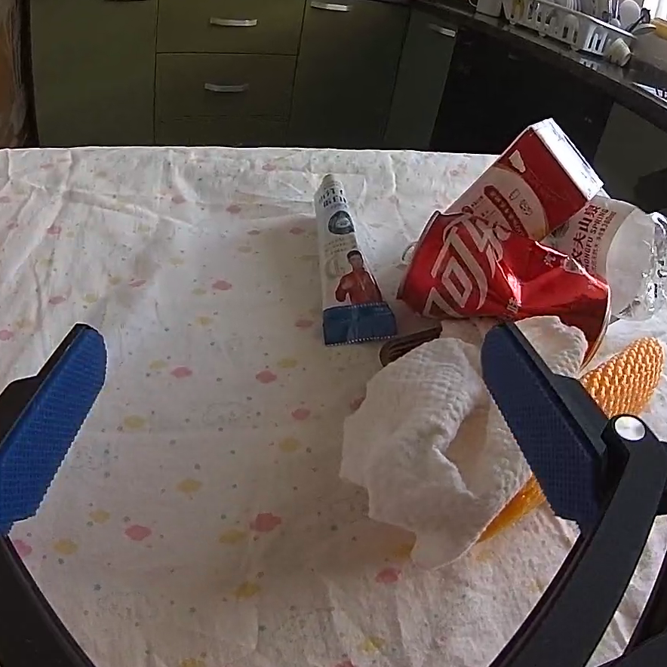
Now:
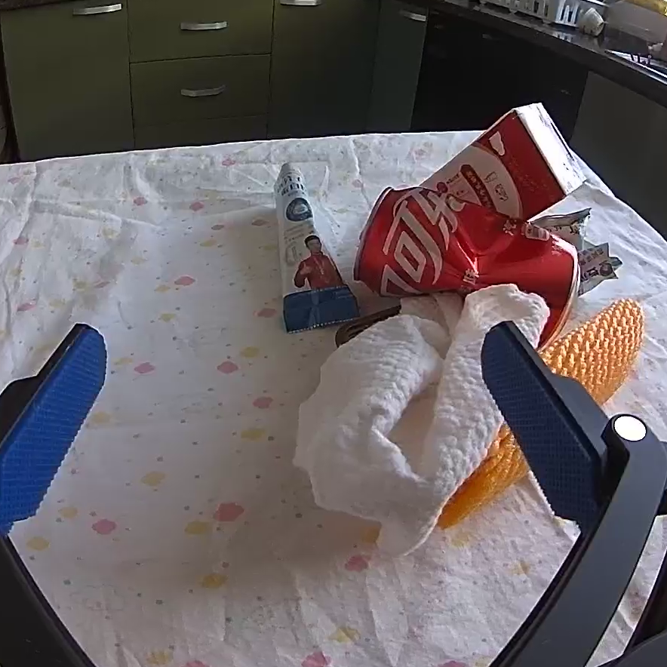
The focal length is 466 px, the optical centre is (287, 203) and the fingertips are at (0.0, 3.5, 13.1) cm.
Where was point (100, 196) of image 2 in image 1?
[138, 191]
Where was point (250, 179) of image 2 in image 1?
[289, 186]
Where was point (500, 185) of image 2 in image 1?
[524, 201]
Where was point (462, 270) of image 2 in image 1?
[506, 299]
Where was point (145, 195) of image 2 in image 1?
[183, 194]
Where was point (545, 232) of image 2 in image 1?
[581, 267]
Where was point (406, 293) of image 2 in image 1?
[447, 316]
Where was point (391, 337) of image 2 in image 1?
[439, 359]
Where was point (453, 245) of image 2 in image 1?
[499, 274]
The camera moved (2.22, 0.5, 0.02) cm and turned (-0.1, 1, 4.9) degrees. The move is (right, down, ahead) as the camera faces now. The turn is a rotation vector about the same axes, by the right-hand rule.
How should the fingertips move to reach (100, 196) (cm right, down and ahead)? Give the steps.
In image 1: (138, 191)
Lens distortion: too large to triangulate
Depth by eye ≈ 31.4 cm
Right of the camera ≈ -13.4 cm
Down from the camera ≈ -0.5 cm
Offset = (right, down, depth) − fingertips = (-13.4, -0.5, 31.4) − (0.0, 3.5, 13.1) = (-13.4, -4.0, 18.3) cm
Between the fingers? no
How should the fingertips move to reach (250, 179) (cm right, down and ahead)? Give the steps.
In image 1: (289, 186)
Lens distortion: small
Corrected for the turn = (289, 186) rotated by (0.1, -1, -4.9) degrees = (279, 185)
Shift in x = 279 − 250 = 29 px
Pixels from centre = 279 − 287 = -8 px
Depth = (focal length × move right − pixels from centre × move ahead) / shift = (466 × 2.22 − (-8) × 0.02) / 29 = (1034.52 − (-0.16)) / 29 = 1034.68 / 29 = 35.7 cm
Right of the camera = (x − centre x) × depth / focal length = (250 − 287) × 35.7 / 466 = -2.8 cm
Down from the camera = (y − centre y) × depth / focal length = (179 − 203) × 35.7 / 466 = -1.8 cm
Offset = (right, down, depth) − fingertips = (-2.8, -1.8, 35.7) − (0.0, 3.5, 13.1) = (-2.8, -5.3, 22.6) cm
Between the fingers? no
